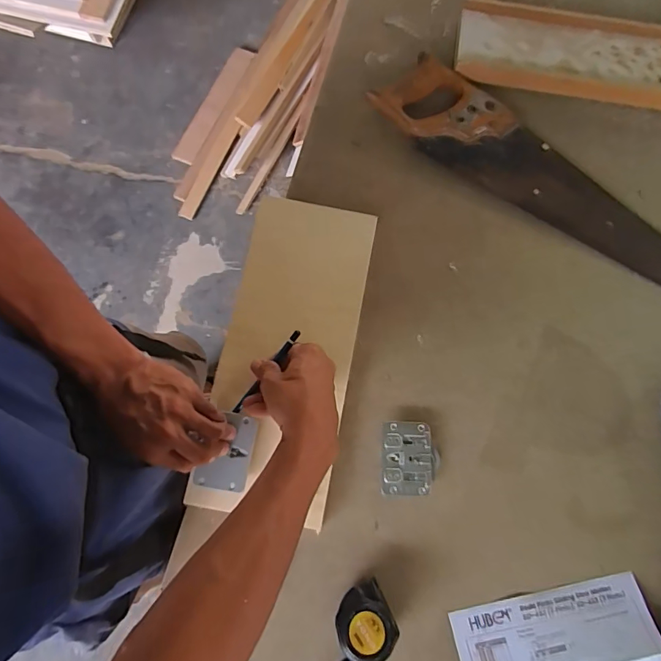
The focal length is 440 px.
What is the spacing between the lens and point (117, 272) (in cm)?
138.0

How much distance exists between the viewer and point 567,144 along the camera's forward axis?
612 mm

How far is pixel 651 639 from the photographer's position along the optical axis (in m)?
0.45

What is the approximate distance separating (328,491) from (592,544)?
0.30 meters

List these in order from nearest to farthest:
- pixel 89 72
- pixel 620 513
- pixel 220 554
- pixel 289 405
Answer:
1. pixel 220 554
2. pixel 289 405
3. pixel 620 513
4. pixel 89 72

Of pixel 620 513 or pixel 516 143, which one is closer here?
pixel 620 513

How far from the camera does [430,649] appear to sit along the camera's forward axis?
46.1 centimetres

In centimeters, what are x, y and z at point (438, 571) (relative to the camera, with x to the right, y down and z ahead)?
(11.7, 26.1, 47.6)

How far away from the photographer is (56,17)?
4.286 ft

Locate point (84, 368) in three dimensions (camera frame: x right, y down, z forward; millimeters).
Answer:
(-215, 33, 383)

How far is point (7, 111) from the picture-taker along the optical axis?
1473mm

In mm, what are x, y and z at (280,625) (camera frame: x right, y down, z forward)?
(-53, 315, 471)

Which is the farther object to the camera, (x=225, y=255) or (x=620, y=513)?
(x=225, y=255)

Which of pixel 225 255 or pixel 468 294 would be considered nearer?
pixel 468 294

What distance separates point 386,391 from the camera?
0.53 metres

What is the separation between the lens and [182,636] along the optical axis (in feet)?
0.89

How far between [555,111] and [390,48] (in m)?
0.25

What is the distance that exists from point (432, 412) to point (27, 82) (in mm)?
1788

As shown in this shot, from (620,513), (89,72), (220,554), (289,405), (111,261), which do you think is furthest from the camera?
(89,72)

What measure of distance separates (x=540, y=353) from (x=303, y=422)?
0.32m

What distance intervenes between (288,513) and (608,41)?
72.3cm

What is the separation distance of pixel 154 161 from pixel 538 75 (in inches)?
48.81

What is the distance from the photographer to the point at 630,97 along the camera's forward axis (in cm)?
58.7
